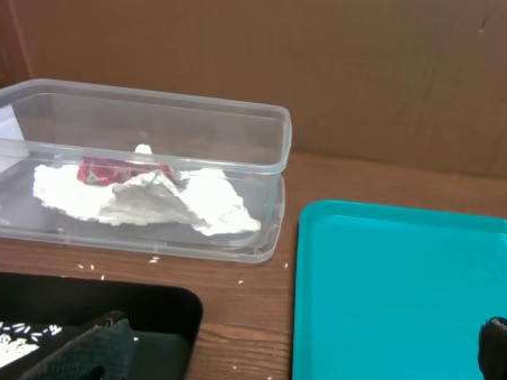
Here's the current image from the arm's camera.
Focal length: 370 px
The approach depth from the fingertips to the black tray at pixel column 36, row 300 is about 13 cm.
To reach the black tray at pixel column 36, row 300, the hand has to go left.
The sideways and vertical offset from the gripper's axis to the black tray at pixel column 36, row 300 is 20 cm to the left and 11 cm down.
